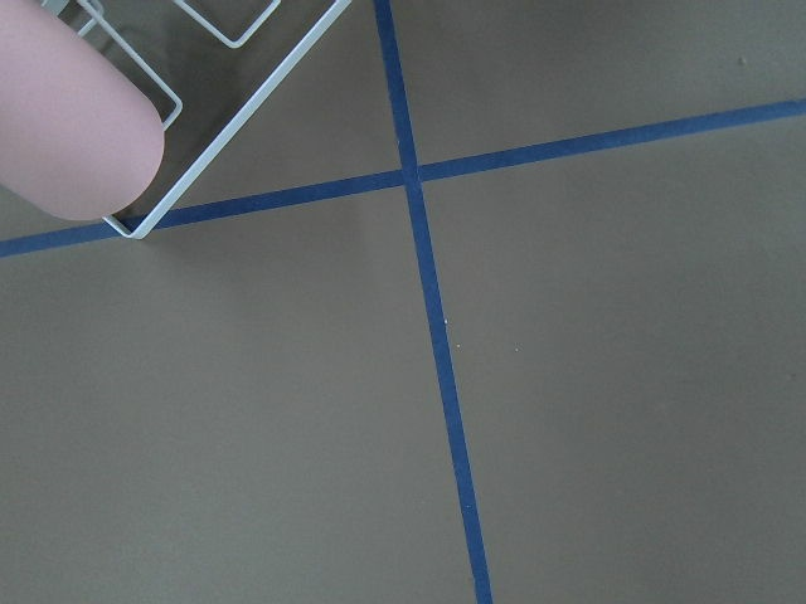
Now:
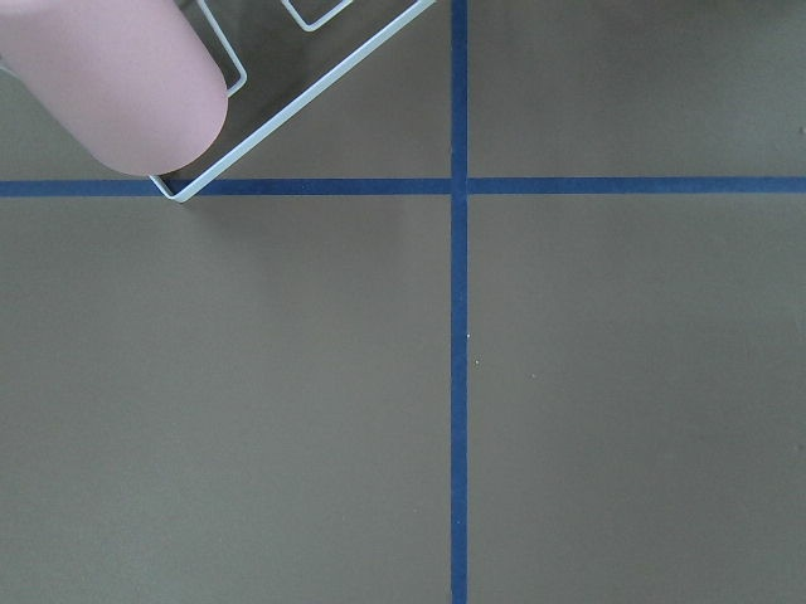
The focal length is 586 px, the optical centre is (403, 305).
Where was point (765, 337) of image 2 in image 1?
[739, 273]
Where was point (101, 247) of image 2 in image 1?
[69, 297]
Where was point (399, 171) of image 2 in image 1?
[350, 171]
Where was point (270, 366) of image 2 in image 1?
[256, 386]
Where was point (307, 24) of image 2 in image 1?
[233, 41]
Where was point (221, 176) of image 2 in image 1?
[174, 207]
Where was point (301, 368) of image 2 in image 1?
[287, 382]
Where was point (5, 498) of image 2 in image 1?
[20, 560]
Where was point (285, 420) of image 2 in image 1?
[280, 436]
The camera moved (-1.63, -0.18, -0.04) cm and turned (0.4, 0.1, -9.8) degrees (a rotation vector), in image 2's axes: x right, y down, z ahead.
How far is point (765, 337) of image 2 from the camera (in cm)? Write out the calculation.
In image 1: (739, 273)
Lens distortion: small
With the camera's turn undone = (739, 273) rotated by (-0.4, -0.1, 9.8) degrees = (738, 335)
Parallax in x = 738 − 765 = -27 px
Pixels from centre = 738 − 403 = 335 px
Depth = (focal length × move right − pixels from centre × move ahead) / parallax = (586 × (-1.63) − 335 × (-0.04)) / (-27) = (-955.18 − (-13.4)) / (-27) = -941.78 / (-27) = 34.9 cm
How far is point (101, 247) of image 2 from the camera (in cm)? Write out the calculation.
In image 1: (69, 297)
Lens distortion: small
With the camera's turn undone = (69, 297) rotated by (-0.4, -0.1, 9.8) degrees = (74, 244)
Parallax in x = 74 − 101 = -27 px
Pixels from centre = 74 − 403 = -329 px
Depth = (focal length × move right − pixels from centre × move ahead) / parallax = (586 × (-1.63) − (-329) × (-0.04)) / (-27) = (-955.18 − 13.16) / (-27) = -968.34 / (-27) = 35.9 cm
